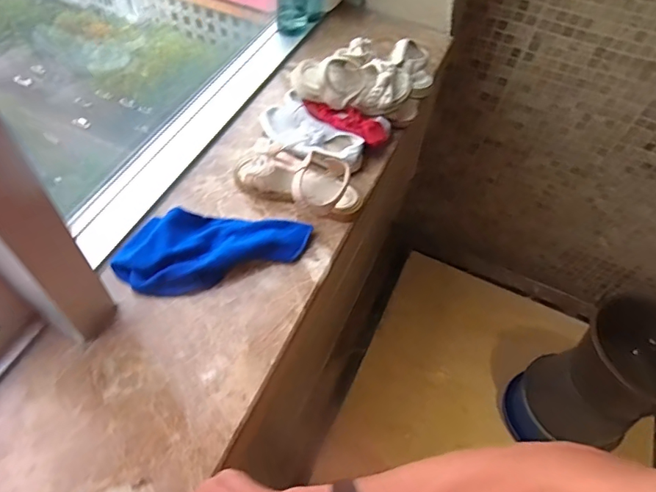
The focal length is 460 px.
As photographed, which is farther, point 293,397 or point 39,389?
point 293,397

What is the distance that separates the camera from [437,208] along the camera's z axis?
5.027ft

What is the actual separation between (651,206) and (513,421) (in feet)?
2.18

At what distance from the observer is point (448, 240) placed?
5.303ft

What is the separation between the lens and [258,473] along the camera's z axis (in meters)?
1.18

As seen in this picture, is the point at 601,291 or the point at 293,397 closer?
the point at 293,397

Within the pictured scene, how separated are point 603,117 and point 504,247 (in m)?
0.54

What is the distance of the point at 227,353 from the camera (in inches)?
22.06

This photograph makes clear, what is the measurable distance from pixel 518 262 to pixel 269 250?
3.842ft

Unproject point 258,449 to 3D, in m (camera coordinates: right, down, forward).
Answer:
(-0.185, 0.536, 1.211)

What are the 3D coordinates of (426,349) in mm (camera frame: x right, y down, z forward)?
(294, 312, 1401)

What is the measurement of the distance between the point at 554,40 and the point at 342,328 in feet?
3.07

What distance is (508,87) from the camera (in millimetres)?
1125

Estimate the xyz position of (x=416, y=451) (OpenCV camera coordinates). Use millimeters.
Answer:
(242, 568, 1287)

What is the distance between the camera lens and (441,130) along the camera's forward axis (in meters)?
1.30

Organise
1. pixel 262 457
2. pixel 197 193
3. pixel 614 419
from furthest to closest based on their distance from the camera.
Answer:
pixel 262 457, pixel 614 419, pixel 197 193

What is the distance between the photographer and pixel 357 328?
1.47m

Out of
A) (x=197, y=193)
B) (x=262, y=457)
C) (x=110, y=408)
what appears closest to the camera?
(x=110, y=408)

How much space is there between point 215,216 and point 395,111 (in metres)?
0.35

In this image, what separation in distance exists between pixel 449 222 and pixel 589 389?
2.123 ft

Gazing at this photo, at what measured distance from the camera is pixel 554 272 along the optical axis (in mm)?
1517

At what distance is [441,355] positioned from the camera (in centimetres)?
139.6

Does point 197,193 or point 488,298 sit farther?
point 488,298
